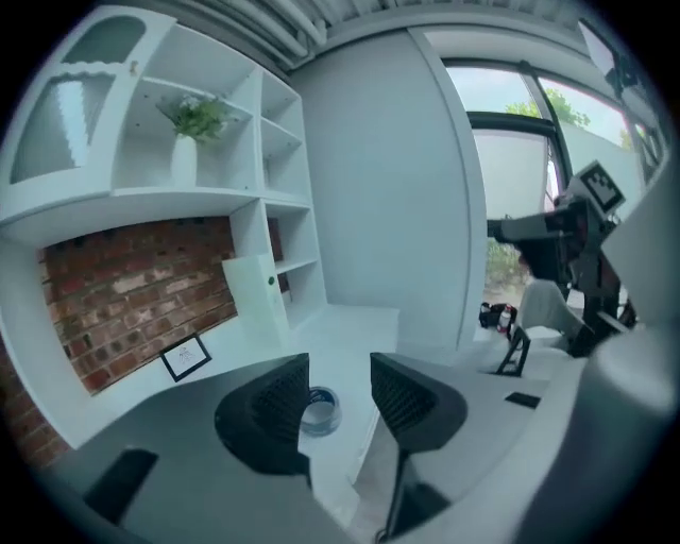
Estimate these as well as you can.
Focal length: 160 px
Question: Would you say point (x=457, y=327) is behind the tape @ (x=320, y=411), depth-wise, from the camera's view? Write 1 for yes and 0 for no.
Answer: 1

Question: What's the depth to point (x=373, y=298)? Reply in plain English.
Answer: The depth of point (x=373, y=298) is 107.8cm.

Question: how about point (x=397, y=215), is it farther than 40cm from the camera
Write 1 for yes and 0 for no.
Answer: 1

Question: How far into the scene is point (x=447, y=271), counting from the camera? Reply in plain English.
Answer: The camera sees point (x=447, y=271) at a depth of 83.1cm.

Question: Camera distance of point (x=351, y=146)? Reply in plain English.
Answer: The camera sees point (x=351, y=146) at a depth of 85.8cm.

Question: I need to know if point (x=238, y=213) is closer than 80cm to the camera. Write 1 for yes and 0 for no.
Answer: 1

